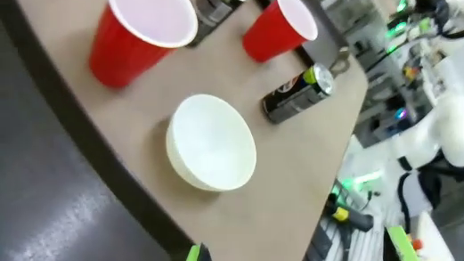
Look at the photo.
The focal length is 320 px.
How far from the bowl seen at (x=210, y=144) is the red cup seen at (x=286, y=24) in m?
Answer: about 0.21 m
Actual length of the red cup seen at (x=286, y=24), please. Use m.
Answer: about 0.12 m
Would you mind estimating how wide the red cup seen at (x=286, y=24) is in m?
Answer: about 0.07 m
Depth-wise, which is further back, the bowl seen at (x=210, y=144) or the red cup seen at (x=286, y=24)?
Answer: the red cup
